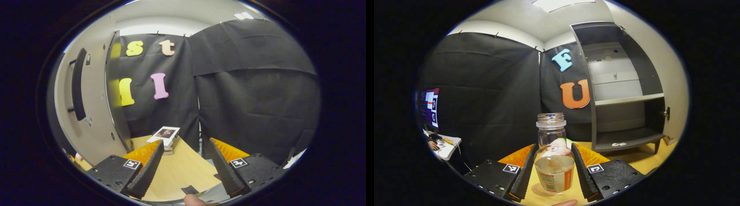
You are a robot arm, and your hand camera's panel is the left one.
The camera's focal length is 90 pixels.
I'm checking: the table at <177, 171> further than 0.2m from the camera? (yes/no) yes
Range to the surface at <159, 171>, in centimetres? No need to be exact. approx. 45cm
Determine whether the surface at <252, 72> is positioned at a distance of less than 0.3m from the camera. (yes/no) no
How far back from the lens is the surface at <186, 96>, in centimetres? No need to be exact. approx. 108cm
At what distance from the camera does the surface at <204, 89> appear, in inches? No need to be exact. approx. 40in
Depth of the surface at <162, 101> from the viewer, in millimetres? approx. 979mm
